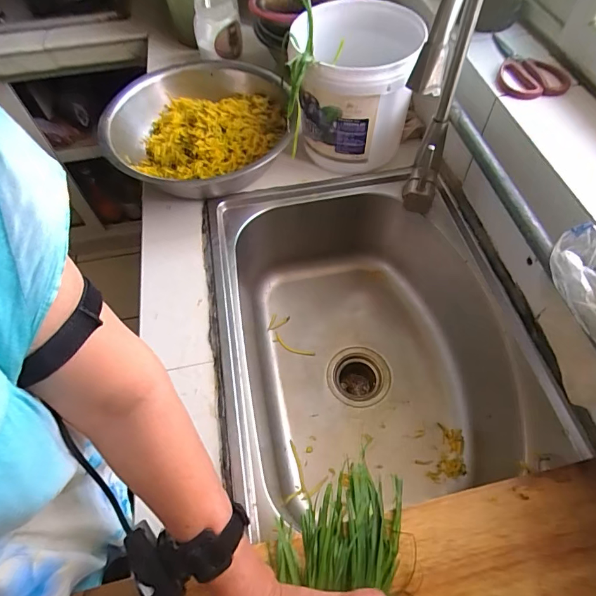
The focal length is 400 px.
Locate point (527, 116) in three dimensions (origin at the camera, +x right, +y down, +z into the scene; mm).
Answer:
(306, -241, 522)

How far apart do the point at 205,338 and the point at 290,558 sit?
0.908ft

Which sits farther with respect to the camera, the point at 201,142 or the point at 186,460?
the point at 201,142

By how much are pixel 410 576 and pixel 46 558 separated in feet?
1.024

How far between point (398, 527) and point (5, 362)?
1.177 feet

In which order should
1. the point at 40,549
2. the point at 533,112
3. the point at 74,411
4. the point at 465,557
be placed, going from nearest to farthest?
the point at 74,411
the point at 40,549
the point at 465,557
the point at 533,112

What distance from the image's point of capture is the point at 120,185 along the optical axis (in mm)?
1568

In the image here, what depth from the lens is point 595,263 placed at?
0.394m

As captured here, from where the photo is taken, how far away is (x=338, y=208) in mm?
711

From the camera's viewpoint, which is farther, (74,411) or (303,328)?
(303,328)

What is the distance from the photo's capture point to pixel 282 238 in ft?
2.418

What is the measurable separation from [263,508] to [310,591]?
10.0 centimetres

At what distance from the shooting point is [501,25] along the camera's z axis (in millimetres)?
601

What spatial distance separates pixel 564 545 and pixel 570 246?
293 millimetres

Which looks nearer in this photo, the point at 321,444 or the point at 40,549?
the point at 40,549

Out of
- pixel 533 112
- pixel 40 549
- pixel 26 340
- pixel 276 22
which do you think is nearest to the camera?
pixel 26 340

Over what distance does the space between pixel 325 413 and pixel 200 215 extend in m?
0.386

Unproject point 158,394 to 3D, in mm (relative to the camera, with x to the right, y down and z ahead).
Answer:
(-105, 73, 311)

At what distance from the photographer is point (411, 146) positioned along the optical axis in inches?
28.38

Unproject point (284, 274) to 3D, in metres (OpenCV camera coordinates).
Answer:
(-0.025, -0.046, 0.792)

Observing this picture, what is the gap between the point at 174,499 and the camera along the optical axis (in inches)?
12.44

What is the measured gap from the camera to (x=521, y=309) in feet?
1.788

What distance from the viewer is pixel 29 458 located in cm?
23.3
